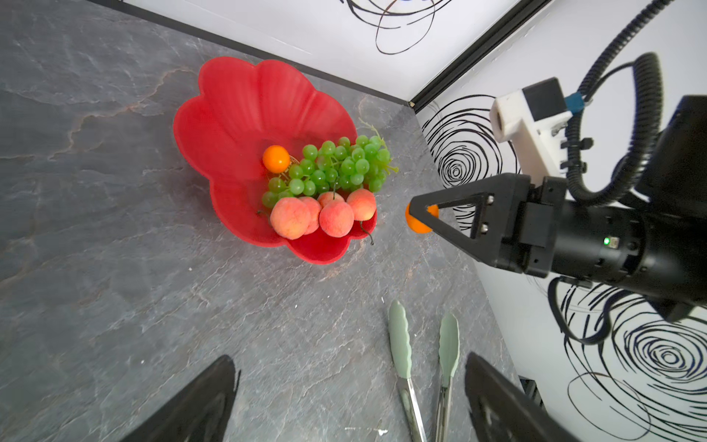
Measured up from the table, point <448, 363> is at 1.8 cm.
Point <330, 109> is 4.3 cm above the table.
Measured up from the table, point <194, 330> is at 0.0 cm.
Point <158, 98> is 0.0 cm above the table.
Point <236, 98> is 2.9 cm above the table.
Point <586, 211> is 25.5 cm above the table.
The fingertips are 19.0 cm off the table.
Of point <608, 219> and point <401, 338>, point <608, 219> is higher.
